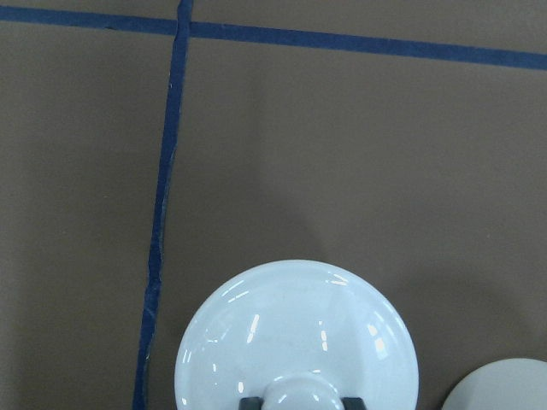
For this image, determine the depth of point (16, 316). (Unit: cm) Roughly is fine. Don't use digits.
Twenty-six centimetres
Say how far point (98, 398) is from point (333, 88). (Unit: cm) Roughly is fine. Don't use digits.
Twenty-five centimetres
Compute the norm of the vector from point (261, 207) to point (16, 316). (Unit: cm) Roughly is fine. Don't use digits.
Eighteen centimetres
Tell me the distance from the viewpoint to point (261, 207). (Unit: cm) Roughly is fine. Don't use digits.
Twenty-five centimetres
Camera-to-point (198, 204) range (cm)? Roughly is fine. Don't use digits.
Twenty-five centimetres
